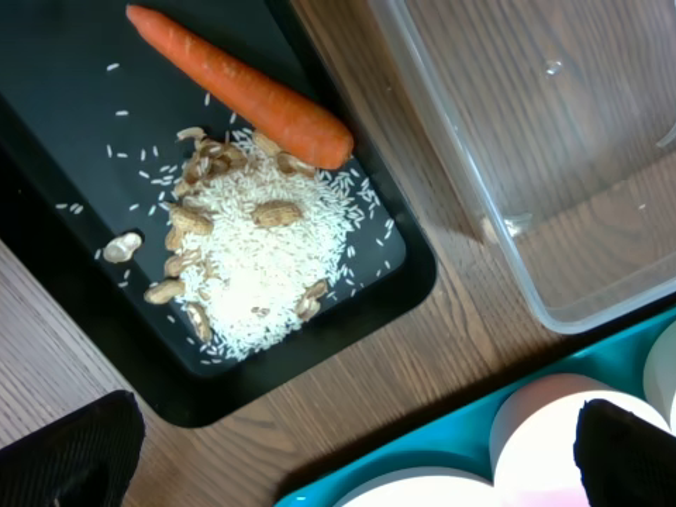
Find how much the teal tray located at (448, 444) is above or below the end effector axis, per the wrist camera.
20.0 cm down
Work out how far the gripper fingertips are from the carrot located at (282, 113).
~18.1 cm
In end-effector terms, how much left/right and up/down until the tool tip points at the black tray located at (26, 54)?
17.8 cm left, 6.2 cm up
If I wanted my jaws lined up with the teal tray located at (448, 444), how far would I slide sideways?
6.5 cm right
How deep is the black tray located at (26, 54) relative to the fingertips, in the gripper's pointing direction?
~19.3 cm
What is the depth gap between the gripper fingertips and the teal tray located at (448, 444), along the approach direction only?
~16.9 cm
